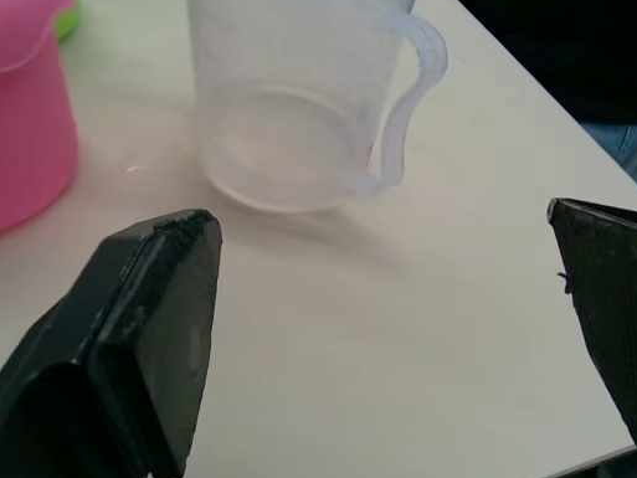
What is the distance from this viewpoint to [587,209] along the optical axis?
3.32 inches

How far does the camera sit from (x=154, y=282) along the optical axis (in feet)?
0.210

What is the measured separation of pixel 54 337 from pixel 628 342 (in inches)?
3.01

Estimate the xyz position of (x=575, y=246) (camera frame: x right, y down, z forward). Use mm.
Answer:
(47, 1, 86)

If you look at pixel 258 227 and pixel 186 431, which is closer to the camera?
pixel 186 431

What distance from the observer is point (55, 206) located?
216 millimetres

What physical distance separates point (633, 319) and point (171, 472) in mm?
69

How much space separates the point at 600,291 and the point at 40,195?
0.209m

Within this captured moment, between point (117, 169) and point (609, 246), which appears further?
point (117, 169)

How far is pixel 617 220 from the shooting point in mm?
74

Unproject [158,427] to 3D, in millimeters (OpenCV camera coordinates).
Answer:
(-21, 24, 63)

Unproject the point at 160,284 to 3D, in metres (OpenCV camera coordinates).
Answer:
(-0.021, 0.006, 0.064)

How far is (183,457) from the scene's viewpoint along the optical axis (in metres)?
0.069

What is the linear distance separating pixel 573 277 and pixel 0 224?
0.681 feet

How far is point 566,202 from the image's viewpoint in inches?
3.61

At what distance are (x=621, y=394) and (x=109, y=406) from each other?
0.233 feet

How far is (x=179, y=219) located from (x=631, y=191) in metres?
0.329

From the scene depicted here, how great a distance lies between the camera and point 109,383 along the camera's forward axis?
2.24 inches

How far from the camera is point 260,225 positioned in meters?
0.225

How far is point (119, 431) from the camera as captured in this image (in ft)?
0.192
